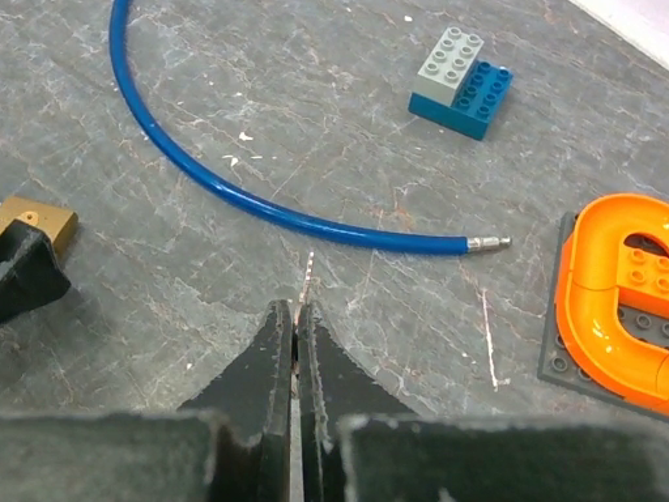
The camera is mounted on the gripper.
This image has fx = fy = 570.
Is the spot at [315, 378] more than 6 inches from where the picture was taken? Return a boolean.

false

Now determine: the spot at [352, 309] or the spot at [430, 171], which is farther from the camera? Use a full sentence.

Of the spot at [352, 309] and the spot at [430, 171], the one with the larger depth is the spot at [430, 171].

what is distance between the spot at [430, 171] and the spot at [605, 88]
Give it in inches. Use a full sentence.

Measured in 3D, the distance from the spot at [430, 171] to the spot at [605, 88] is 7.4 inches.

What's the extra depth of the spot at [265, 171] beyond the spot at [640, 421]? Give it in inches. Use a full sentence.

From the viewpoint, the spot at [265, 171] is farther than the spot at [640, 421] by approximately 2.8 inches.

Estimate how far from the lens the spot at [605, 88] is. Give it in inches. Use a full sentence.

In this image, the depth of the spot at [605, 88] is roughly 19.3 inches.

